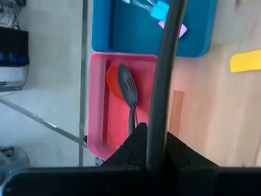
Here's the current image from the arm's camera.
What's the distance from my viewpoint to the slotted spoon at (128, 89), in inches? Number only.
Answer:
15.9
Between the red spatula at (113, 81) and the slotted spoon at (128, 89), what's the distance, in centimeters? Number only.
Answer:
5.2
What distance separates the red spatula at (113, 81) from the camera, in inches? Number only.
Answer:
17.1
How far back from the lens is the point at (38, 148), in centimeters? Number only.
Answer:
259.3
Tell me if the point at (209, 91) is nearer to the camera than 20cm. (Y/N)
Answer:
N.
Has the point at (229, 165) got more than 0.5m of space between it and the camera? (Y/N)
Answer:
N.
